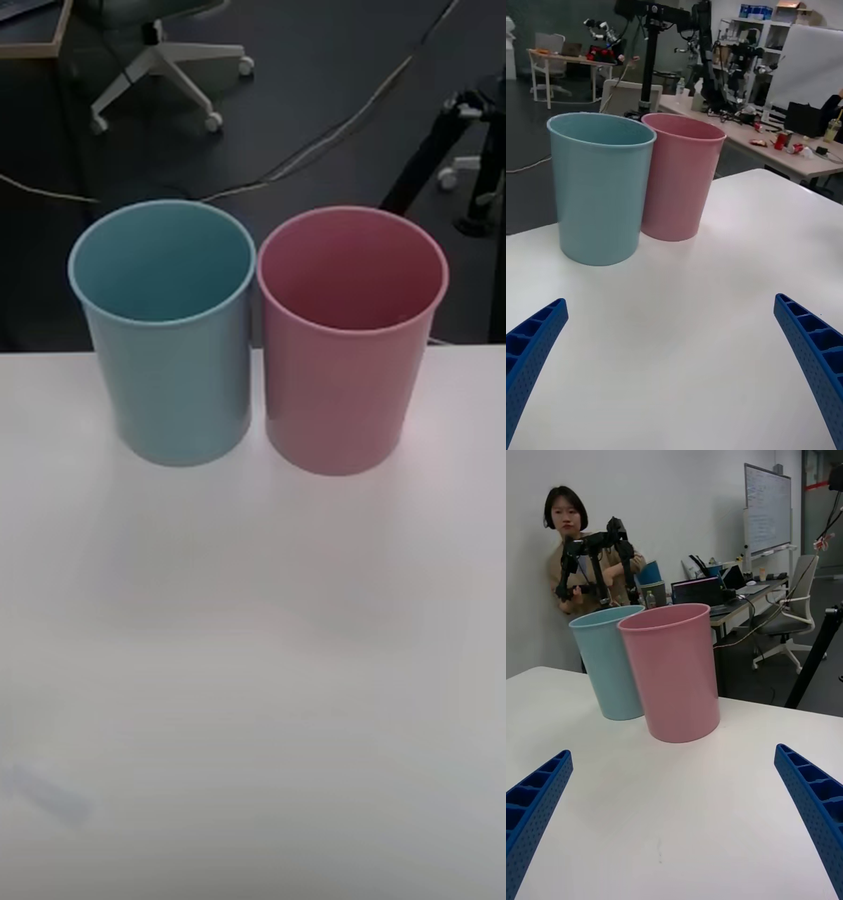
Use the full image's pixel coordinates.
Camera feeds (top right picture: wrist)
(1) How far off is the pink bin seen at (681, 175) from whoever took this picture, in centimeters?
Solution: 49.3 cm
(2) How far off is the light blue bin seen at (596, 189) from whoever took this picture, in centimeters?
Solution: 39.9 cm
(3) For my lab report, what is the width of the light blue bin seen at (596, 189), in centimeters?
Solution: 14.6 cm
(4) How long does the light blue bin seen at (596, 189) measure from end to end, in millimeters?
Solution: 267 mm
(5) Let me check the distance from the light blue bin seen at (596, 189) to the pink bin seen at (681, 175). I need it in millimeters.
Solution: 161 mm
